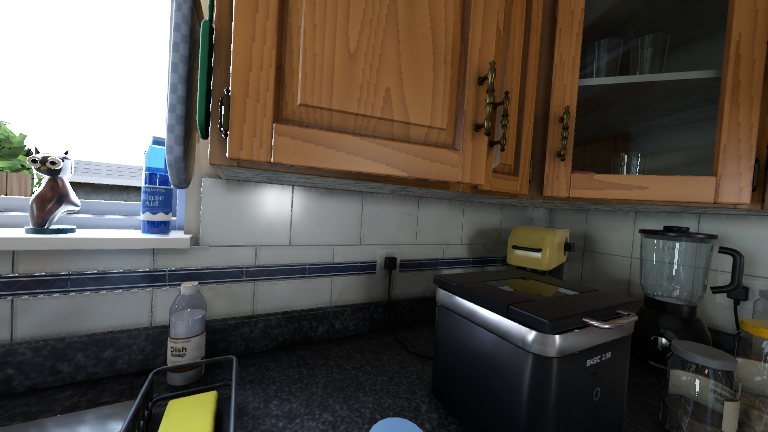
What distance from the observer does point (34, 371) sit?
19.87 inches

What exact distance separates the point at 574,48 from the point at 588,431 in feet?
2.494

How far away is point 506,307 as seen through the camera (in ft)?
1.362

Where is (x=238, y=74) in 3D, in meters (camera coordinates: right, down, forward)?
(-0.193, -0.187, 0.361)

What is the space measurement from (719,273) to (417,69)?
1.059 meters

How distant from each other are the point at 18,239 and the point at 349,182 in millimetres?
573

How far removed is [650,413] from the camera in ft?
1.810

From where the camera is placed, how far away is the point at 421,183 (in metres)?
0.533

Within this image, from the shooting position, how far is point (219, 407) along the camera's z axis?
1.575 feet

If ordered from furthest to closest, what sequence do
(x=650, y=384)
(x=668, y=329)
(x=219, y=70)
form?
(x=668, y=329) → (x=650, y=384) → (x=219, y=70)

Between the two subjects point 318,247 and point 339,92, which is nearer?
point 339,92

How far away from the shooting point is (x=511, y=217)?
111.6 centimetres

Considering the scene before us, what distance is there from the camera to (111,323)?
563 mm

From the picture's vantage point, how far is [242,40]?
36.0 centimetres

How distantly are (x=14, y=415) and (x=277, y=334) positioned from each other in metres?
0.420

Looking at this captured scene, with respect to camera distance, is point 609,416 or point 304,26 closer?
point 304,26

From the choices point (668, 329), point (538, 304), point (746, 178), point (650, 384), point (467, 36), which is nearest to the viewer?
point (538, 304)

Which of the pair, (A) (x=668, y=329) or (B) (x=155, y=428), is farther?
(A) (x=668, y=329)

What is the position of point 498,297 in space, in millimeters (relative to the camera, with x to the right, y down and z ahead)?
(187, 133, 444)

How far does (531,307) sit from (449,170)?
0.248 meters

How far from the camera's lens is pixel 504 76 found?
23.66 inches

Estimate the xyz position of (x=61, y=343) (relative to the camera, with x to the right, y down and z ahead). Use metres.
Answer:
(-0.614, 0.243, 0.519)

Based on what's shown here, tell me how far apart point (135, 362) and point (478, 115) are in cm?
84.7
